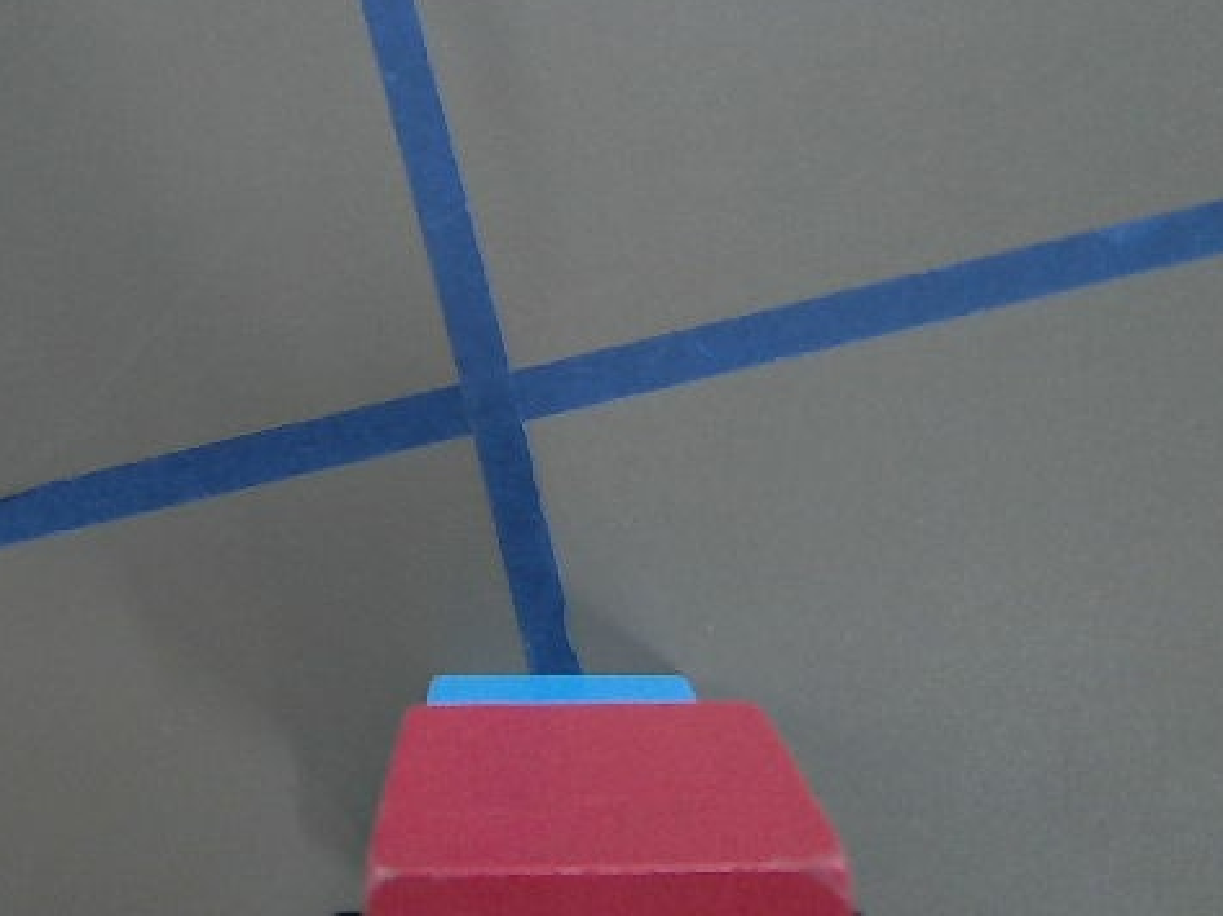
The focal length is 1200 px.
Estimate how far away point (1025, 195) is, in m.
0.230
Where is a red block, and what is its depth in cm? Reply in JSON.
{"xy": [536, 818], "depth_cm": 14.4}
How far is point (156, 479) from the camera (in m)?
0.232
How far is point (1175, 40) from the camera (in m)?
0.230
